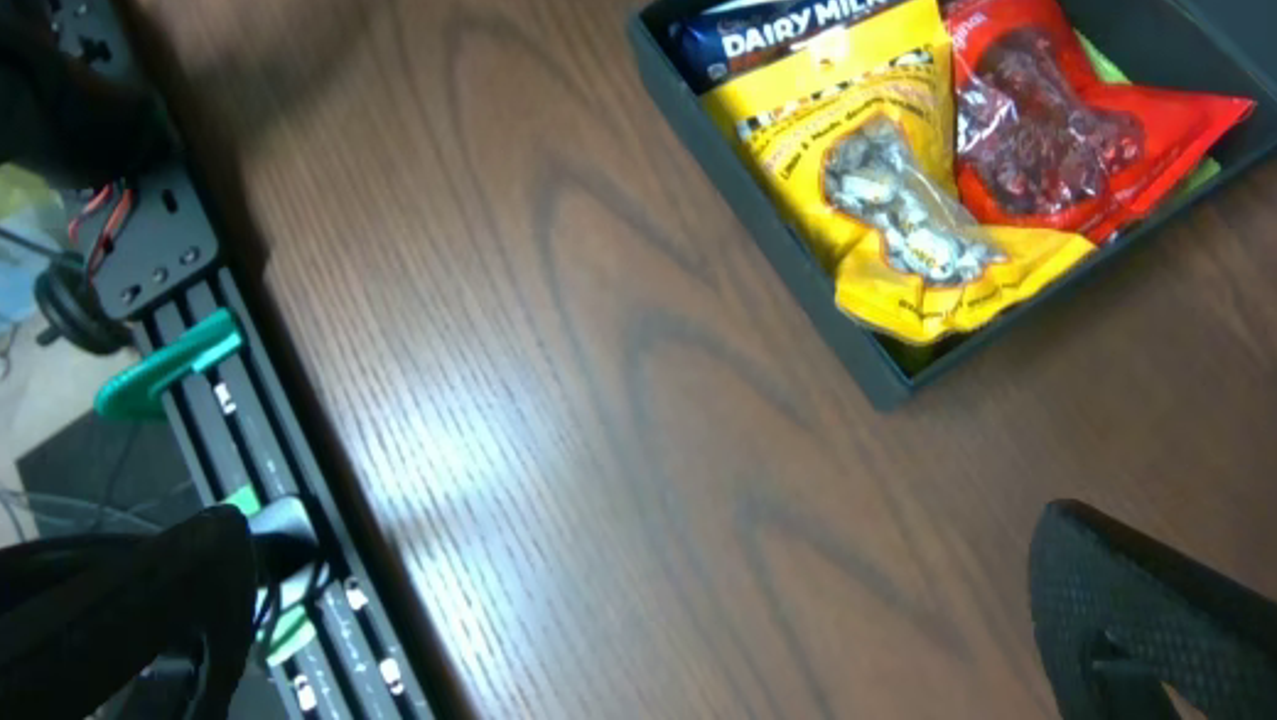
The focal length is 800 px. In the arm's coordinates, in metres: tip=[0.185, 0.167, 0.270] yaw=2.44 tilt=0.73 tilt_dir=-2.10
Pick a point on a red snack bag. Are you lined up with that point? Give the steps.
Red snack bag: pixel (1076, 146)
Going straight down, the gripper lands at: (724, 524)
Error right in the image ≈ 0.148 m
Error up in the image ≈ 0.147 m
Image right, in the arm's axes = (cos(yaw), sin(yaw)) = (cos(2.44), sin(2.44)) = (-0.764, 0.645)
Image up, in the arm's axes = (-sin(yaw), cos(yaw)) = (-0.645, -0.764)
Move = error right × image right + error up × image up = 0.148 × (-0.764, 0.645) + 0.147 × (-0.645, -0.764) = (-0.208, -0.017) m
Goal = tip + move = (0.185, 0.167) + (-0.208, -0.017) = (-0.023, 0.150) m
Distance to move = √((-0.208)² + (-0.017)²) = 0.209 m
Lined up (within 0.02 m)? 0.209 ≥ 0.02, so no
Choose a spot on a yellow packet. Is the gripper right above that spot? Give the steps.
Yellow packet: pixel (838, 116)
Going straight down, the gripper lands at: (724, 524)
Error right in the image ≈ 0.053 m
Error up in the image ≈ 0.157 m
Image right, in the arm's axes = (cos(yaw), sin(yaw)) = (cos(2.44), sin(2.44)) = (-0.764, 0.645)
Image up, in the arm's axes = (-sin(yaw), cos(yaw)) = (-0.645, -0.764)
Move = error right × image right + error up × image up = 0.053 × (-0.764, 0.645) + 0.157 × (-0.645, -0.764) = (-0.142, -0.086) m
Goal = tip + move = (0.185, 0.167) + (-0.142, -0.086) = (0.043, 0.081) m
Distance to move = √((-0.142)² + (-0.086)²) = 0.166 m
Lined up (within 0.02 m)? 0.166 ≥ 0.02, so no
